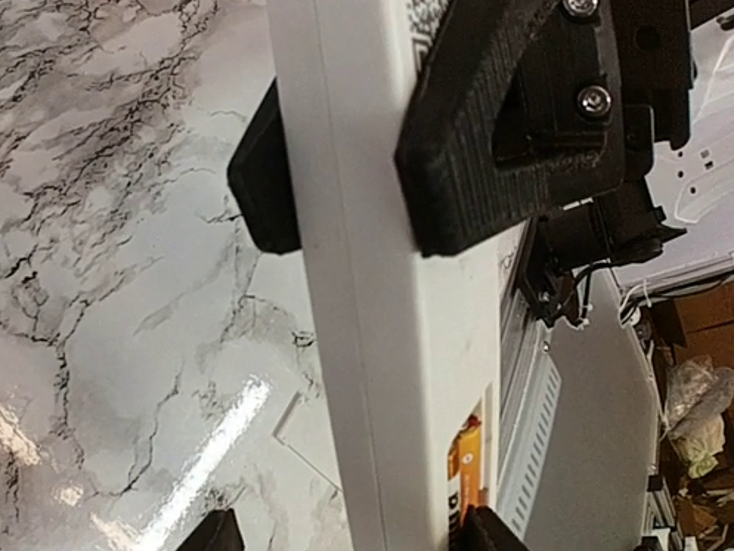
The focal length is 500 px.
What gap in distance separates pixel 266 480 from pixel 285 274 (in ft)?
0.331

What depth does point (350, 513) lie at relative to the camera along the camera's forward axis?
0.278 ft

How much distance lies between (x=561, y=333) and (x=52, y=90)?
0.484m

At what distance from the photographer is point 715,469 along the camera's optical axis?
7.902ft

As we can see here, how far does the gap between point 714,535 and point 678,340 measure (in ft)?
5.918

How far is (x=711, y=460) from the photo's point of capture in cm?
169.7

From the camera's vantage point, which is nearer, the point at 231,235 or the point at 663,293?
the point at 231,235

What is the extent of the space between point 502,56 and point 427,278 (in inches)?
1.26

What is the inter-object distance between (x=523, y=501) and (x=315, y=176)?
37.4cm

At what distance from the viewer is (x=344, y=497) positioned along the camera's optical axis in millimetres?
84

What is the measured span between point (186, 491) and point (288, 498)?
0.170 ft

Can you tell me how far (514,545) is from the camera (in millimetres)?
75

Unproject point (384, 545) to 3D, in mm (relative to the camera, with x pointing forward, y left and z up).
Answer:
(84, -4, -50)

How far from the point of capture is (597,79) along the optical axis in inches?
3.52

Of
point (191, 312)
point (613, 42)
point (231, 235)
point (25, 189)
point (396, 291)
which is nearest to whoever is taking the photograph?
point (396, 291)

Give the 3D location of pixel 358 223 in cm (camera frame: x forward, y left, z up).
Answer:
(6.3, 0.1, 0.7)

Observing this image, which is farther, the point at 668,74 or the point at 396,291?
the point at 668,74

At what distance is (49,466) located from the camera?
14.1cm

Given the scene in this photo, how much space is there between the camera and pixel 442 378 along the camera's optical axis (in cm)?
7.3

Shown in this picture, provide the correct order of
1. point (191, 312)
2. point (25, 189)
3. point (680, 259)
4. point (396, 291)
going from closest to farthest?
point (396, 291), point (25, 189), point (191, 312), point (680, 259)

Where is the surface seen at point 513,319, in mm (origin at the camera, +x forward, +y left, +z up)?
(416, -126, -38)

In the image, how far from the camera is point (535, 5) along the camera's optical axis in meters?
0.067

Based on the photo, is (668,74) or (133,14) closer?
(668,74)
